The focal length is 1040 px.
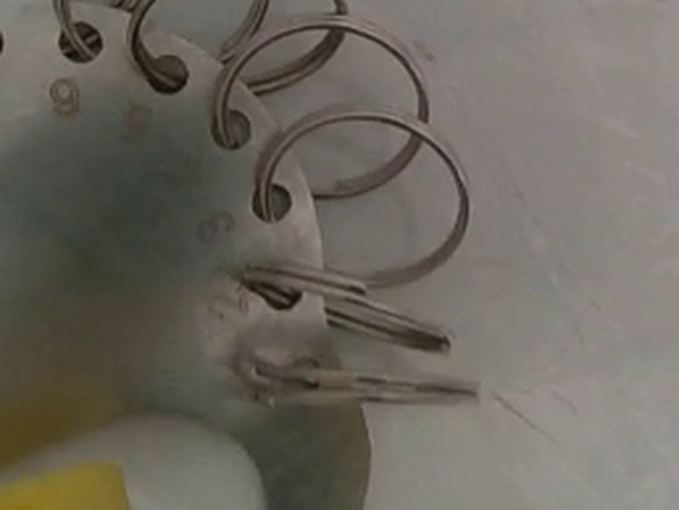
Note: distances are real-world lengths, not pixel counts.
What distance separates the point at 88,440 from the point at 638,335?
0.065 m

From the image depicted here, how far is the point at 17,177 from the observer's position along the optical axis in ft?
0.367

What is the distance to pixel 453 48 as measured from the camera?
0.400 ft

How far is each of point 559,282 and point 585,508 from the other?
27mm

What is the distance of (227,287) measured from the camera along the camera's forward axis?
116 millimetres

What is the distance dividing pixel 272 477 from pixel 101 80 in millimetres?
47

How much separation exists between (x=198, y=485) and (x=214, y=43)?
0.048 meters

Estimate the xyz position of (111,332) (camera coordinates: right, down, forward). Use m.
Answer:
(-0.024, 0.008, 0.114)

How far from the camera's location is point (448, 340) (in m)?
0.122

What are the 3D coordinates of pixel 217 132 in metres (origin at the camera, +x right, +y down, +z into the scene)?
(-0.013, -0.014, 0.115)

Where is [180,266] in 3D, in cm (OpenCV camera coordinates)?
(-1.7, 0.1, 11.5)

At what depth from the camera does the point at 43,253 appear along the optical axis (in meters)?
0.112

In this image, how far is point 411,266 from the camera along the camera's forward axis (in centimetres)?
12.1

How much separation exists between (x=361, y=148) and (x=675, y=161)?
1.60 inches

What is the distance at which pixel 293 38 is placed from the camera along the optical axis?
0.118 metres

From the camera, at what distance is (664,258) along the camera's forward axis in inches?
5.04

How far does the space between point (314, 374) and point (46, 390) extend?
0.093 feet

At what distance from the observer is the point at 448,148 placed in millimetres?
122
